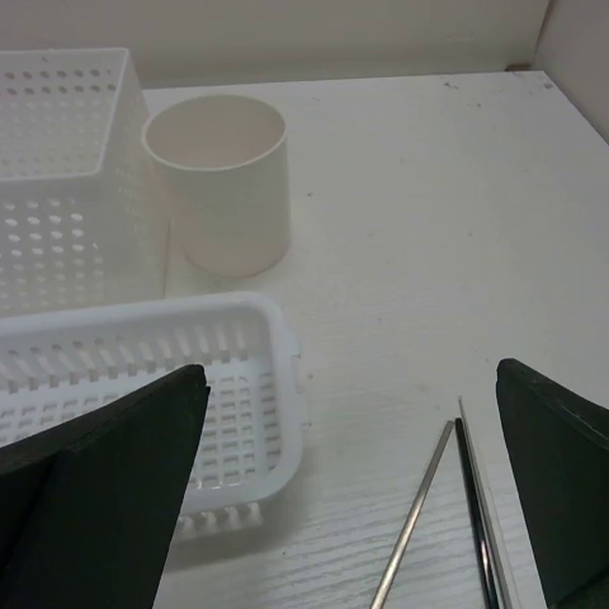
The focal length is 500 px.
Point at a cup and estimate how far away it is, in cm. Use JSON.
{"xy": [216, 146], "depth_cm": 31.0}
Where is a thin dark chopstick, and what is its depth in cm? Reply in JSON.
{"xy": [481, 538], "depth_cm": 21.7}
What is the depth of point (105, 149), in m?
0.219
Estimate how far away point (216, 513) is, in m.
0.217
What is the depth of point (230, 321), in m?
0.261
